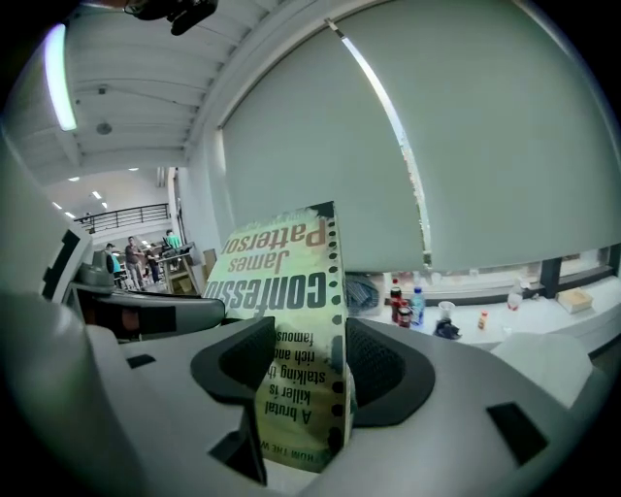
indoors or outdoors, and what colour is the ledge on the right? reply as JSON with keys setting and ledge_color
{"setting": "indoors", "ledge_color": "white"}
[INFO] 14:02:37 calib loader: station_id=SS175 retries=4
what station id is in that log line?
SS175
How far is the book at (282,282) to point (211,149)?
2133 mm.
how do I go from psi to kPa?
Multiply the psi value by about 6.895 to get kPa.
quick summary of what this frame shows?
A fisheye view of a gripper holding a James Patterson paperback, with a ledge of drinks and clutter to the right and people in the background on the left.
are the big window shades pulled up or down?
They're pulled down over most of the window area.
